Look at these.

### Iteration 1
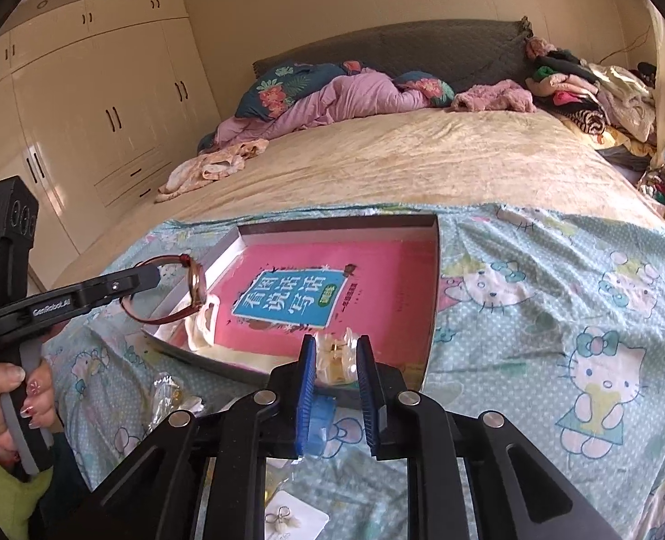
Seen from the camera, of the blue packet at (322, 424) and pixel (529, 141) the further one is pixel (529, 141).
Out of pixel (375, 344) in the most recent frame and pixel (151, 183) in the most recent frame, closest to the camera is pixel (375, 344) in the most recent frame.

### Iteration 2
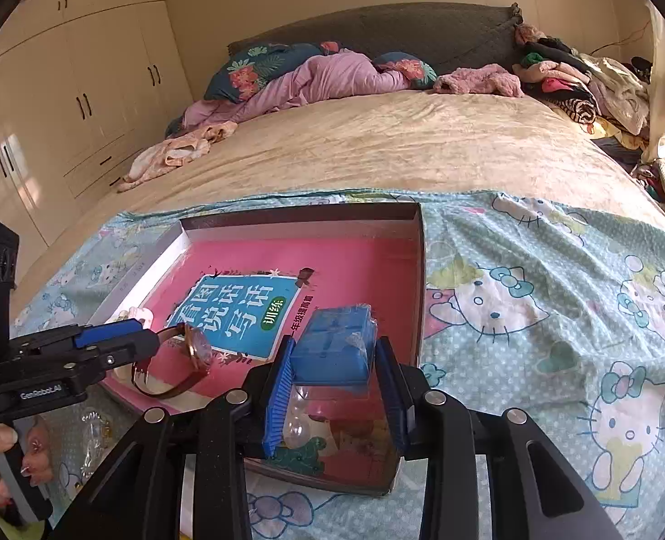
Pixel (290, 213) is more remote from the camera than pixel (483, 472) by 185mm.
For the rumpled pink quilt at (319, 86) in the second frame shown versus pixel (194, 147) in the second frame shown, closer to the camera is pixel (194, 147) in the second frame shown.
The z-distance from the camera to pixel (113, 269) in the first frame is 540mm.
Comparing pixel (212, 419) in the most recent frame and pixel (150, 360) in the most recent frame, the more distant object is pixel (150, 360) in the most recent frame.
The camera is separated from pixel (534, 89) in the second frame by 932mm.
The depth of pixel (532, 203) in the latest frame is 263mm.
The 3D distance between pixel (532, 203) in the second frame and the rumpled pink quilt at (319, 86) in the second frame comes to 1232mm.
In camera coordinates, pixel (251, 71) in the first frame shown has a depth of 2069mm.
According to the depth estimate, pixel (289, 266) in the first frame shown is 362mm from the camera.
